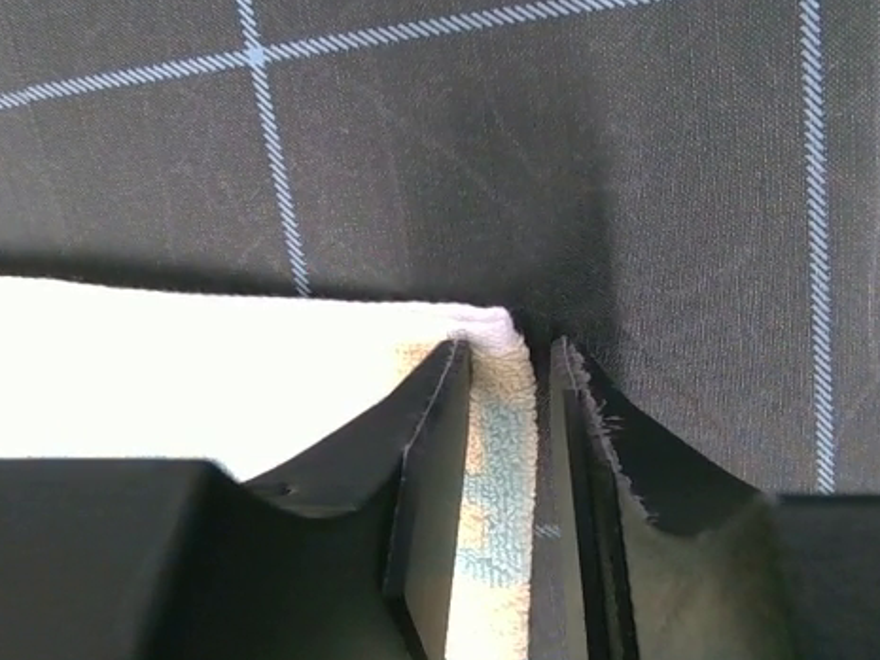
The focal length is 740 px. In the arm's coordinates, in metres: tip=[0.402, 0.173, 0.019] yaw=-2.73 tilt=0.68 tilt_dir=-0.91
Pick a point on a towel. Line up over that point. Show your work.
Towel: pixel (29, 365)
Where the gripper would land: (507, 364)
Offset right in the picture ≈ -0.112 m
Offset up in the picture ≈ -0.008 m
Picture right, in the arm's axes = (cos(yaw), sin(yaw)) = (cos(-2.73), sin(-2.73)) = (-0.916, -0.400)
Picture up, in the arm's axes = (-sin(yaw), cos(yaw)) = (0.400, -0.916)
Move = offset right × picture right + offset up × picture up = -0.112 × (-0.916, -0.400) + (-0.008) × (0.400, -0.916) = (0.099, 0.052) m
Goal = tip + move = (0.402, 0.173) + (0.099, 0.052) = (0.501, 0.225) m
Length of the move = √(0.099² + 0.052²) = 0.112 m
Already lined up (within 0.02 m)? 0.112 ≥ 0.02, so no
